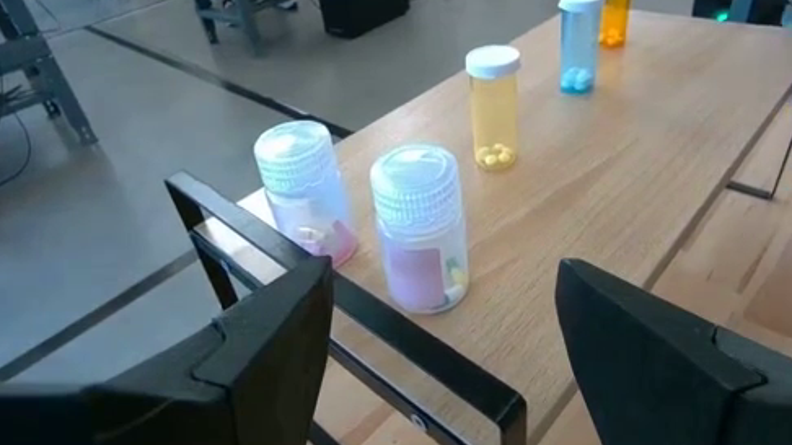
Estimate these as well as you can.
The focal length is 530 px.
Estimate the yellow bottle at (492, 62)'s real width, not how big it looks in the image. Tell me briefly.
Something like 2.4 centimetres.
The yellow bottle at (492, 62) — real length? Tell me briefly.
Probably 6.5 centimetres.
